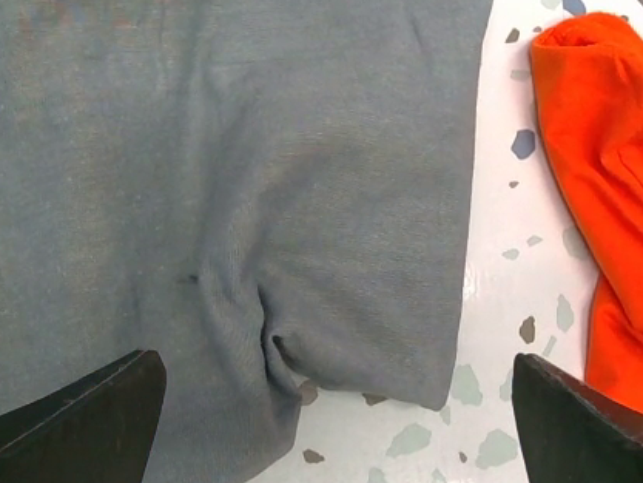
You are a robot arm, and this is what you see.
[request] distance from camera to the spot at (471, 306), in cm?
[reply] The depth is 26.0 centimetres.
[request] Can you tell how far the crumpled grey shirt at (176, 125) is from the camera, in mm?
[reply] Roughly 221 millimetres from the viewpoint.
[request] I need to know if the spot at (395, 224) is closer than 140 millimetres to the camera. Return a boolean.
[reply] False
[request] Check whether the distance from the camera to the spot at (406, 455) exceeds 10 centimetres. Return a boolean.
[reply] True
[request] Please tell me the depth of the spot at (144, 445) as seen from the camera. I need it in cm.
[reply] 13.7 centimetres.
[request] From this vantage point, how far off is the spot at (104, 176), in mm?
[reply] Approximately 210 millimetres.
